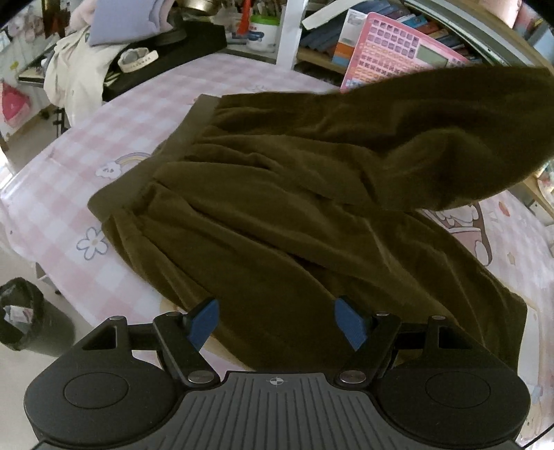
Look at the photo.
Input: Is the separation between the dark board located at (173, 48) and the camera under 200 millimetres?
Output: No
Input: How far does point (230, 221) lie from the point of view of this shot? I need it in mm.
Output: 225 millimetres
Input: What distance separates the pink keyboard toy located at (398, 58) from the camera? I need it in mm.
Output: 387 millimetres
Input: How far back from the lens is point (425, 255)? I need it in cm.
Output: 24.9 centimetres
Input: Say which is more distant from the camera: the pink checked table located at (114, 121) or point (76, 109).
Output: Point (76, 109)
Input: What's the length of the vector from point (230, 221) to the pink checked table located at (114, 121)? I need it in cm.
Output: 28.5 centimetres
